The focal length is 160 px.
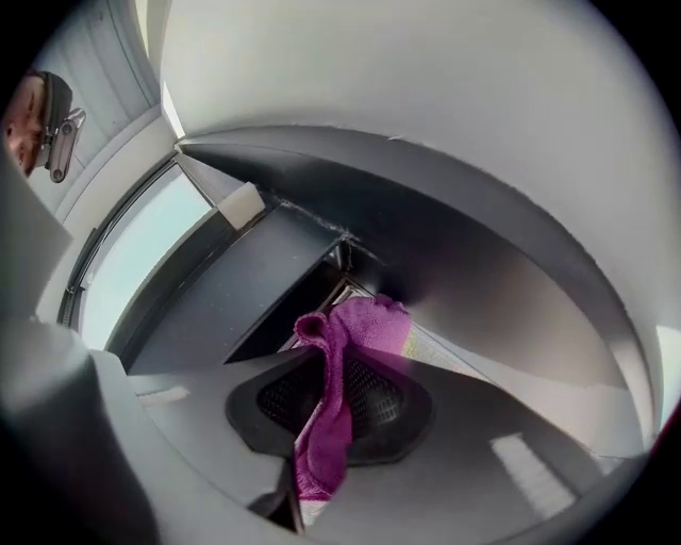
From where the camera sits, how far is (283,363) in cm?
7.3

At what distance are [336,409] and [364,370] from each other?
0.049 meters

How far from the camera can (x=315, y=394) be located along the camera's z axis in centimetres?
9.3

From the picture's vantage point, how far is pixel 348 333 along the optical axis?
106 mm

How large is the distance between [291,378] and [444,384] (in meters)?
0.071

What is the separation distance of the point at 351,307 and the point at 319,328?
0.027 metres

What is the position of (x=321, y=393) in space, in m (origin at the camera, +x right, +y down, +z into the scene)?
(-0.011, 0.087, 0.097)

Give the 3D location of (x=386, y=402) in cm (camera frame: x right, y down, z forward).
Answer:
(2.4, 6.5, 6.3)

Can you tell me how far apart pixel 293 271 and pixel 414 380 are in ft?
0.271

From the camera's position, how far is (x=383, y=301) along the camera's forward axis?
0.392 ft

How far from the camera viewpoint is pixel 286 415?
2.66 inches

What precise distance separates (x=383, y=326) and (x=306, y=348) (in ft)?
0.183

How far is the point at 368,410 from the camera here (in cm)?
7.5

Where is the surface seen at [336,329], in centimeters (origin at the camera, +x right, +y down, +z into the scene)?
(-0.1, 4.1, 10.5)

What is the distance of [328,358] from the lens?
9.6 cm

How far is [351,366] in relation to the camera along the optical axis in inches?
3.56

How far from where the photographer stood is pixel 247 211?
0.105 m
